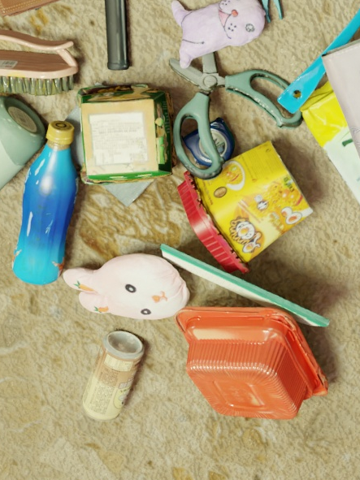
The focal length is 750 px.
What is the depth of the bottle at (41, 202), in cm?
92.5
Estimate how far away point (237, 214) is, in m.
0.82
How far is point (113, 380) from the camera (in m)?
0.99
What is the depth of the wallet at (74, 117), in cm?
91.6
